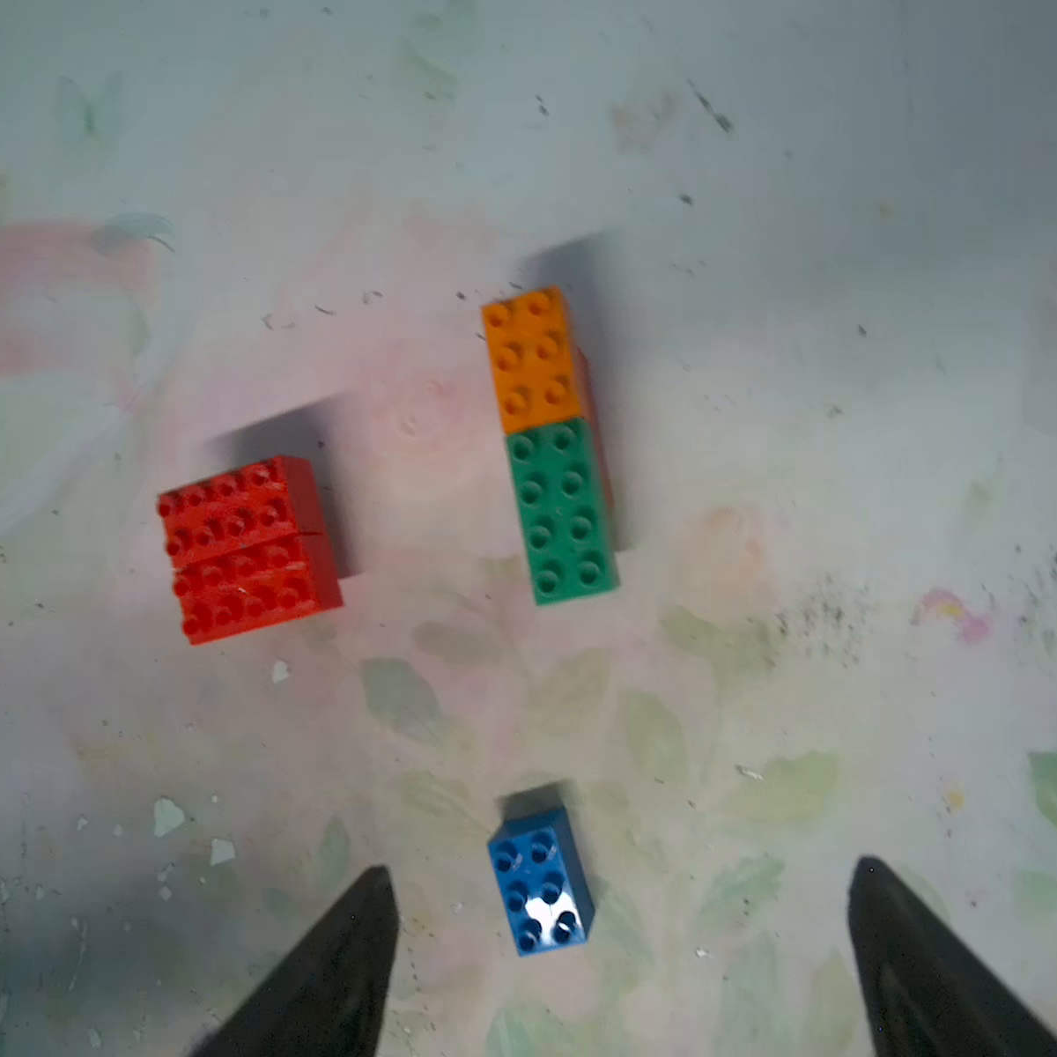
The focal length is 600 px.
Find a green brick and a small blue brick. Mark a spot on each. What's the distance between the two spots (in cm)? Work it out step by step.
Green brick: at (554, 453), depth ≈ 23.0 cm
Small blue brick: at (536, 861), depth ≈ 25.2 cm
Offset across the image ≈ 15.8 cm
Depth offset = 25.2 − 23.0 = 2.2 cm
Straight-line distance = √(offset across the image² + depth offset²) = √(15.8² + 2.2²) = 16.0 cm
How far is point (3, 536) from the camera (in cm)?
33.1
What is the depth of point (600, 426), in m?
0.267
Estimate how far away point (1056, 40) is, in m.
0.234
